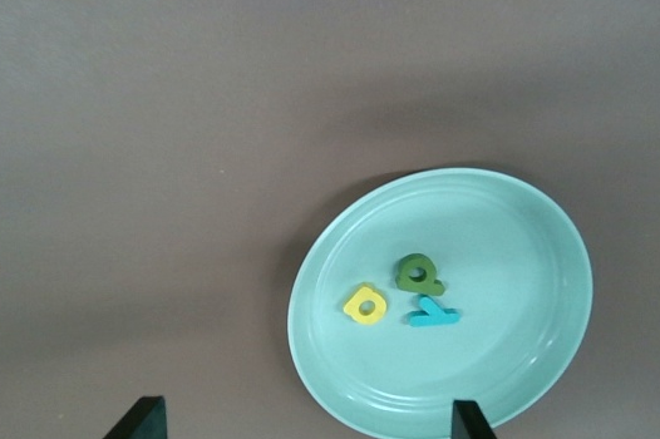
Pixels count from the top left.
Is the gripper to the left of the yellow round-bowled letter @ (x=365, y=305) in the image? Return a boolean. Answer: True
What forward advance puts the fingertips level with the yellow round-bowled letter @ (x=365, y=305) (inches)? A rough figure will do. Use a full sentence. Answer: Measured along the approach axis, the fingertips are short of the yellow round-bowled letter @ (x=365, y=305) by 6 in.
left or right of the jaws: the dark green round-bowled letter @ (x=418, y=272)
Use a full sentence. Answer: To reach the dark green round-bowled letter @ (x=418, y=272), the hand has to go right.
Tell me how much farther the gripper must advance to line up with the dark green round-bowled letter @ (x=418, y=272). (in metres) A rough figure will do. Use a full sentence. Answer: Ignoring sideways offset, the dark green round-bowled letter @ (x=418, y=272) is ahead of the fingertips along the gripper's axis by 0.16 m.
